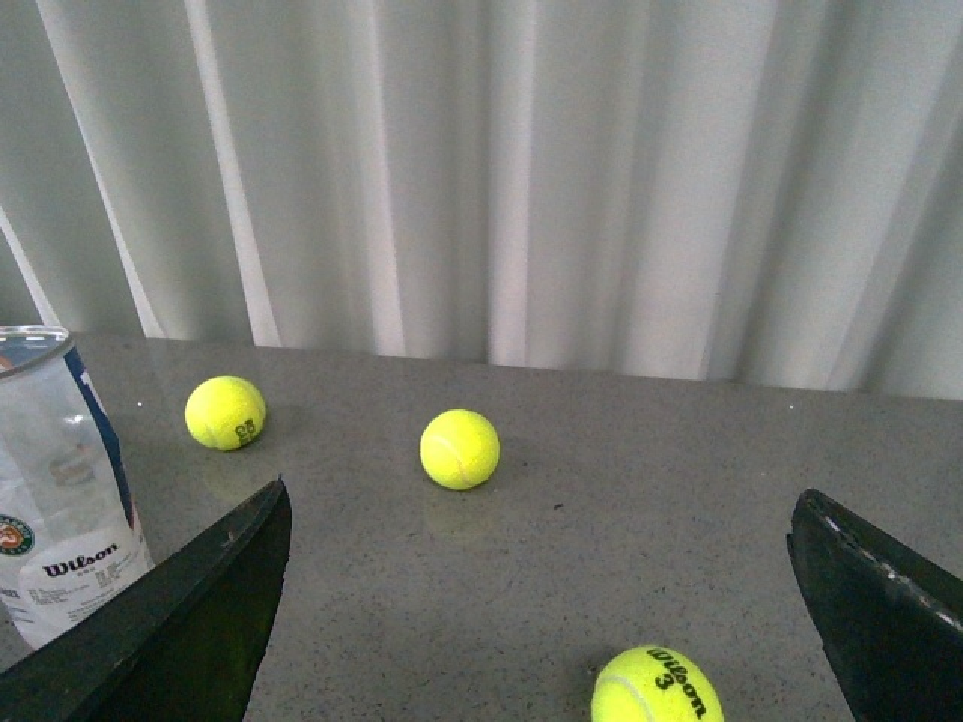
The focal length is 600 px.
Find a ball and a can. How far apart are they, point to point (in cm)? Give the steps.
Ball: at (659, 688), depth ≈ 30.0 cm
Can: at (59, 483), depth ≈ 28.9 cm
Offset in the image plane ≈ 31.4 cm
Depth offset = 30.0 − 28.9 = 1.1 cm
Distance = √(offset in the image plane² + depth offset²) = √(31.4² + 1.1²) = 31.4 cm
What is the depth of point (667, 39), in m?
0.536
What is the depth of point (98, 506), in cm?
30.8
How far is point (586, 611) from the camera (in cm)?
41.8
